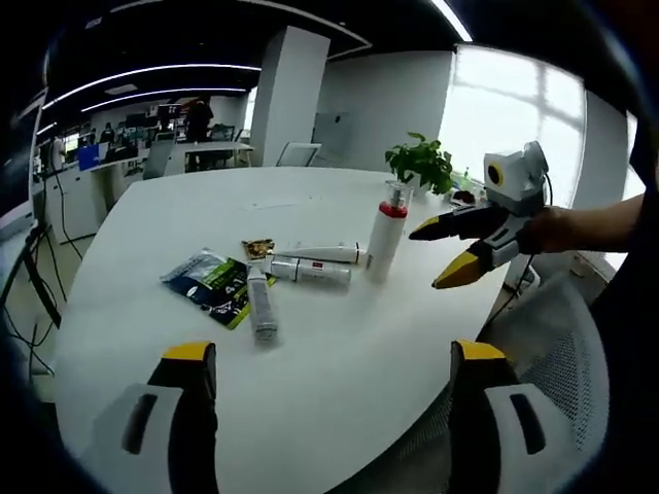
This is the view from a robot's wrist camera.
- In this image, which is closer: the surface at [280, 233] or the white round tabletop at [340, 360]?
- The white round tabletop at [340, 360], by the look of it.
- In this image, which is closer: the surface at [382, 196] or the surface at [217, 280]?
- The surface at [217, 280], by the look of it.
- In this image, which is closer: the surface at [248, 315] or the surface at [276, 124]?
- The surface at [248, 315], by the look of it.
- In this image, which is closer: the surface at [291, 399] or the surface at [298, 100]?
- The surface at [291, 399], by the look of it.
